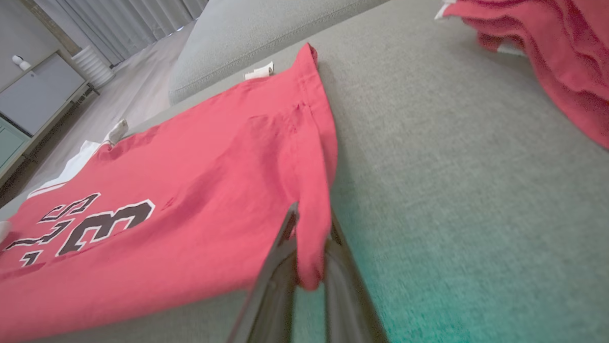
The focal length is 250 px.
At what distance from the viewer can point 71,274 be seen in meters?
0.147

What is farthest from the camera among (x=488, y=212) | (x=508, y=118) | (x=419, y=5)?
(x=419, y=5)

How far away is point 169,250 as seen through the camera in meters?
0.137

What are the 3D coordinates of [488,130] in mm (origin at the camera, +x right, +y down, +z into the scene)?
(100, -22, 135)

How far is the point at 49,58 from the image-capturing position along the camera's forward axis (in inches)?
85.44

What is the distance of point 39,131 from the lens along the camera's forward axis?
1877mm

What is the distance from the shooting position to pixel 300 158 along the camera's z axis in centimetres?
12.6

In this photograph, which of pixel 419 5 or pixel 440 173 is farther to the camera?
pixel 419 5

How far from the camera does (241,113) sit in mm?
229

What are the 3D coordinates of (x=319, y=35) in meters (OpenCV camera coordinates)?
(0.019, -0.169, 0.324)

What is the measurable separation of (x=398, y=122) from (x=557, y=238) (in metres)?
0.098

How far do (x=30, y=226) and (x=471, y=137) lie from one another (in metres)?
0.365

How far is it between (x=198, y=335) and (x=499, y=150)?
181mm

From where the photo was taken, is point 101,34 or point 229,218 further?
point 101,34

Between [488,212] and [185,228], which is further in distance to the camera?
[185,228]

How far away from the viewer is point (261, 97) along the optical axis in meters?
0.235

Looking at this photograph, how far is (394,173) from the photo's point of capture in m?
0.139

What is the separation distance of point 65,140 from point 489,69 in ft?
8.988

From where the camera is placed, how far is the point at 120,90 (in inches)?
90.56

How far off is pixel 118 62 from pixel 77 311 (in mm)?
4297

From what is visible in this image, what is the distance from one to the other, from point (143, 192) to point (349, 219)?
0.167 m

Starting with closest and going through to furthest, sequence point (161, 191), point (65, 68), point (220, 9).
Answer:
point (161, 191)
point (220, 9)
point (65, 68)

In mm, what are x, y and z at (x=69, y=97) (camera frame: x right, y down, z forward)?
(-2101, -665, 2236)
